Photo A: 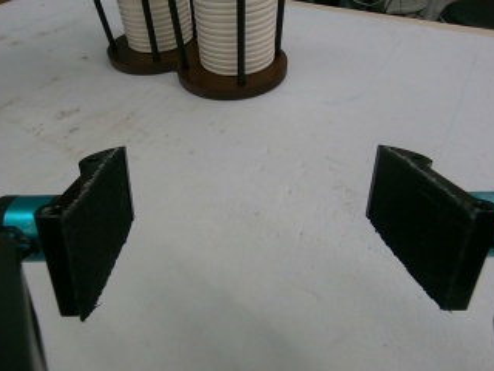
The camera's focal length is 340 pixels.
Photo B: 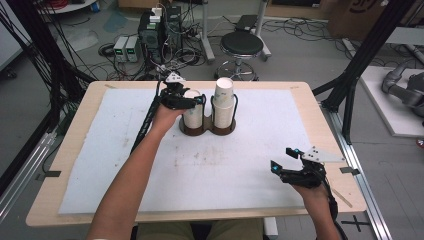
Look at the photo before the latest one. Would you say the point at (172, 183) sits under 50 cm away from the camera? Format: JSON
{"result": true}
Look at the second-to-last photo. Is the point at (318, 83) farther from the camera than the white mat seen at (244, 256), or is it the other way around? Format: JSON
{"result": "point at (318, 83)"}
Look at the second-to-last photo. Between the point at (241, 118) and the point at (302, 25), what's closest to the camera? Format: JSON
{"result": "point at (241, 118)"}
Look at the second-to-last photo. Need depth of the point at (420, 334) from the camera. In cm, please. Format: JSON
{"result_cm": 15.6}
